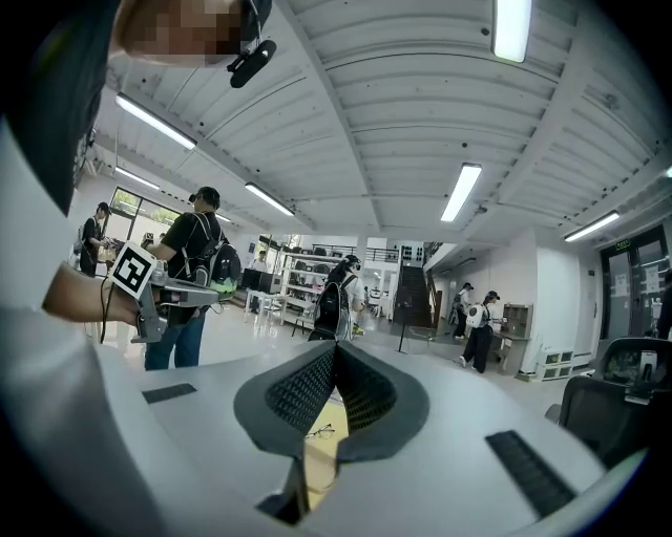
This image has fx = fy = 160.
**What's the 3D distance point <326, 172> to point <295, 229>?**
2.5 meters

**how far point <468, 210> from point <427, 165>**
1.4 meters

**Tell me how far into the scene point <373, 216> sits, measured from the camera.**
3.1 meters

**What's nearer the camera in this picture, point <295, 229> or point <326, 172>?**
point <326, 172>

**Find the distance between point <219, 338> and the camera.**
2.2 meters

